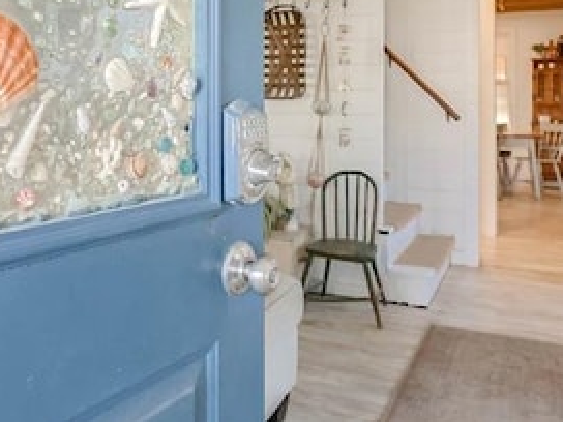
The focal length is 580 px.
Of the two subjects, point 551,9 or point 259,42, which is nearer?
point 259,42

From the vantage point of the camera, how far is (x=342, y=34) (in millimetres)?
3602

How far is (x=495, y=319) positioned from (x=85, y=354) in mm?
3053

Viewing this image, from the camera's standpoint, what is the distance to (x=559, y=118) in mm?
7906

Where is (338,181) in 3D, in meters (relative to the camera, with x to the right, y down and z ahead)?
(0.36, -0.21, 3.68)

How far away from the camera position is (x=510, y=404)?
2.41 metres

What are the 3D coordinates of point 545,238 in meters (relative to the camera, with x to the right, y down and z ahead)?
(2.23, 0.20, 5.04)

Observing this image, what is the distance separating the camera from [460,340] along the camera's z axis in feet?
9.90

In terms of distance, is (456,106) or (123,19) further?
(456,106)

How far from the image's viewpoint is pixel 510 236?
5138mm

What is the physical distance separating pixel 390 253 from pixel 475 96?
141cm

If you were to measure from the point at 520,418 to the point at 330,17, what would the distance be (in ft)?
8.12

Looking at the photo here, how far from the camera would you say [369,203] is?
3623mm

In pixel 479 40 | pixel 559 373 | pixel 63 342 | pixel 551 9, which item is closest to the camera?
pixel 63 342

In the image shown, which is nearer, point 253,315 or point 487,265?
point 253,315

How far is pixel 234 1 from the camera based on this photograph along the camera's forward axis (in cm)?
76

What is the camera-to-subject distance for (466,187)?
4269mm

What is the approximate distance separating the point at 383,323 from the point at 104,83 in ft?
9.30

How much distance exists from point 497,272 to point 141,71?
3.91 m

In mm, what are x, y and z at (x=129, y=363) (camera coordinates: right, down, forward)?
(-162, 156, 646)

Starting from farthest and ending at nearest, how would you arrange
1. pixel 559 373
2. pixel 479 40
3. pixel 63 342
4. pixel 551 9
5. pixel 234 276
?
pixel 551 9 > pixel 479 40 > pixel 559 373 > pixel 234 276 > pixel 63 342

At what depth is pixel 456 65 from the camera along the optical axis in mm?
4182

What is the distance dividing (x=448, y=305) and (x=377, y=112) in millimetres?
1211
